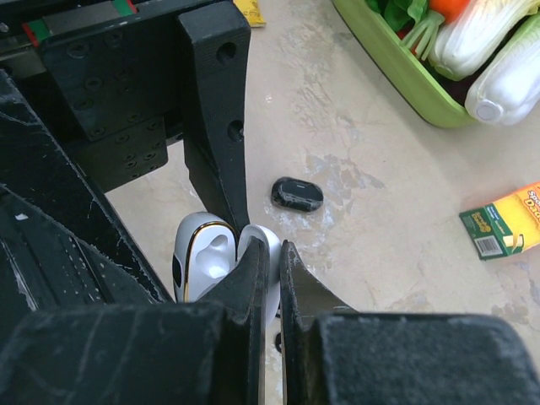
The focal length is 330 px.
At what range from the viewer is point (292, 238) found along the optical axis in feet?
1.392

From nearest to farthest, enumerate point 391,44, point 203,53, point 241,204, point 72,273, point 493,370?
point 493,370
point 203,53
point 241,204
point 72,273
point 391,44

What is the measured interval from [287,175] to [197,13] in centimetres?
34.8

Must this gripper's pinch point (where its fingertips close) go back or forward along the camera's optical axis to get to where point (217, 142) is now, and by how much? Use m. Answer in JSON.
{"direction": "back", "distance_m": 0.022}

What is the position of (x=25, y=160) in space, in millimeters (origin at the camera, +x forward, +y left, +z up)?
(92, 70, 13)

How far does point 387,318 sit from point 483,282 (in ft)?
1.677

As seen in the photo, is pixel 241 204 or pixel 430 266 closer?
pixel 241 204

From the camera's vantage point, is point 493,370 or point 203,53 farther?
point 203,53

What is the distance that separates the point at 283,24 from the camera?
50.2cm

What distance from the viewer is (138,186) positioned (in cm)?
40.8

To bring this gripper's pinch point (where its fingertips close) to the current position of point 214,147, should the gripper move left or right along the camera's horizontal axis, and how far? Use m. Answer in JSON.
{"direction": "left", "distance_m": 0.022}

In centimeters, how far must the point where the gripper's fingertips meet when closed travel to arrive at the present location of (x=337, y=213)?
30.5

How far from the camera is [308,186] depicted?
0.420 m

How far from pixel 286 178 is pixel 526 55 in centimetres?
30.8

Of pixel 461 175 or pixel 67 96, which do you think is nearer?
pixel 67 96

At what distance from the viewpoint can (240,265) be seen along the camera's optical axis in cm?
11.0

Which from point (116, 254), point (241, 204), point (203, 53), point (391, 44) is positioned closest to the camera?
point (203, 53)

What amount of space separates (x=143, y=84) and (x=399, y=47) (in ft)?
1.352

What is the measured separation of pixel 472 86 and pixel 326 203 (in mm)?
227

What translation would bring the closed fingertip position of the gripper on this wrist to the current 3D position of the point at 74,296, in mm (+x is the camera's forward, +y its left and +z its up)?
(214, 222, -81)

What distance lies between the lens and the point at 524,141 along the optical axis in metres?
0.525

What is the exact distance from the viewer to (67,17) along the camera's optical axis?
0.088m

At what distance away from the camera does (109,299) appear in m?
0.372

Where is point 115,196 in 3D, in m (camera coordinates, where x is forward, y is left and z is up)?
(0.401, 0.196, 0.014)

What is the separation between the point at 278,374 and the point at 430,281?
0.764 feet

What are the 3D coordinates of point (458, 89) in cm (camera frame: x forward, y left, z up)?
(45.6, -25.3, 16.5)

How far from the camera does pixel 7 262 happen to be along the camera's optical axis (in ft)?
1.173
